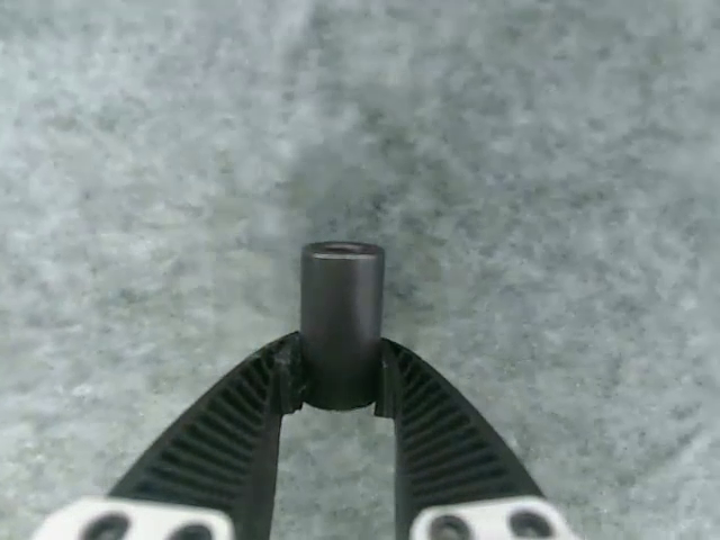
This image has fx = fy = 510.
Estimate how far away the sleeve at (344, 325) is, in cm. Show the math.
Physical size ≈ 1.8 cm
Edges: (301, 325), (380, 326)
Size in pixels = √((380 − 301)² + (326 − 325)²) = 79 px
Depth = focal length × physical size / size in pixels = 510 × 1.8 / 79 = 11.6 cm
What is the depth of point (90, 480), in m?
0.145
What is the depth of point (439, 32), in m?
0.110
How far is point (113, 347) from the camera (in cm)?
13.4
